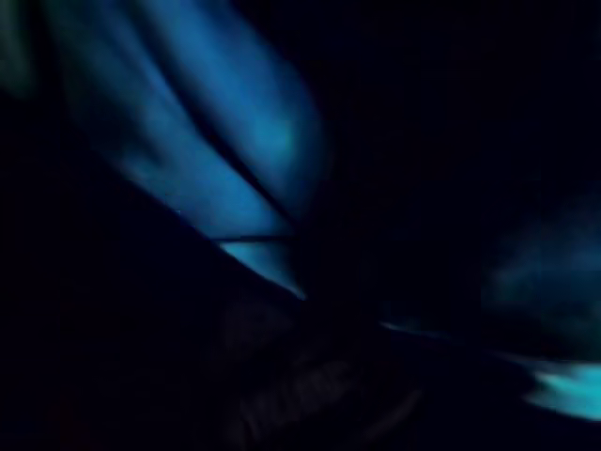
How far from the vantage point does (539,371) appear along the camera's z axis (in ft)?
0.17

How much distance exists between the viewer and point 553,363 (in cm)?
5.1

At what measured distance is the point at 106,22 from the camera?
6.2 cm

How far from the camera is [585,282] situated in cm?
6.0

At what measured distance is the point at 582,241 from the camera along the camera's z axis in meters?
0.06

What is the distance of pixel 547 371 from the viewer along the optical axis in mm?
52

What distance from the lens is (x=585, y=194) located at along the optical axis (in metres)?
0.06

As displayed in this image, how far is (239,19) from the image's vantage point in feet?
0.20

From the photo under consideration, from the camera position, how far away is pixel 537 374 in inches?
2.06
